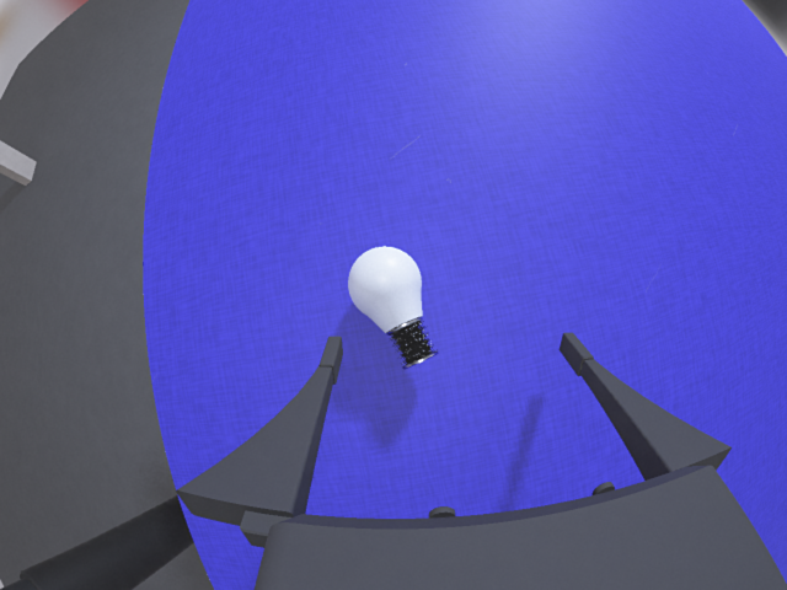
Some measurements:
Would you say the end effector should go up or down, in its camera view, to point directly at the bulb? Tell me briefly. Up, toward the bulb.
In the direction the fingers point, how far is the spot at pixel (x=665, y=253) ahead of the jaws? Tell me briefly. 0.033 m along the approach axis.
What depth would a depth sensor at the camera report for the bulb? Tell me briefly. Approximately 0.133 m.
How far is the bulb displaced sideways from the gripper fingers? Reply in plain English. 0.027 m to the left to line up with the bulb.
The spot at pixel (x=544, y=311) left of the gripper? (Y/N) N
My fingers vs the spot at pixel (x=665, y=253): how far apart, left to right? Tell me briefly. Probably 0.132 m to the right.
